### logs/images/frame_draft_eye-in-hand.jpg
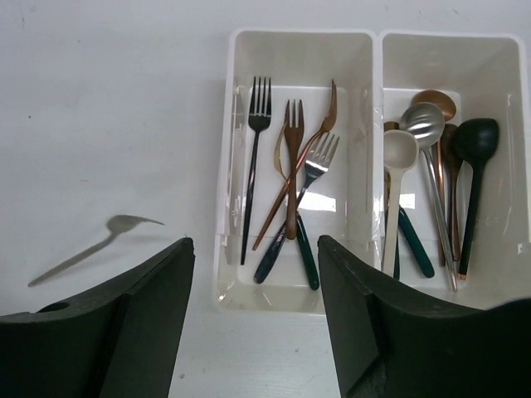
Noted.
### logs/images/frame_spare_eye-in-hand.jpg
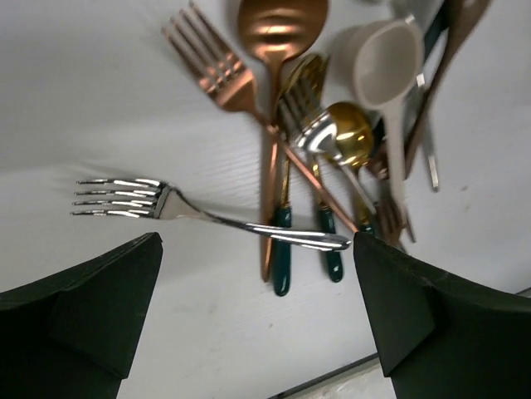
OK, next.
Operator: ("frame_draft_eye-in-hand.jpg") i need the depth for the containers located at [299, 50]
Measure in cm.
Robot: 33.3 cm.
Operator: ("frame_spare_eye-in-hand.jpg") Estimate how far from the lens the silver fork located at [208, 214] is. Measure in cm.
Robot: 21.7 cm.
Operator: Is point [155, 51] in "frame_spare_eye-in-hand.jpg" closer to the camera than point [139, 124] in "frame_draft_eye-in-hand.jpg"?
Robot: Yes.
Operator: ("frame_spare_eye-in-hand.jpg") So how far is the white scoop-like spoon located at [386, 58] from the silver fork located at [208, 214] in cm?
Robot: 14.7 cm.
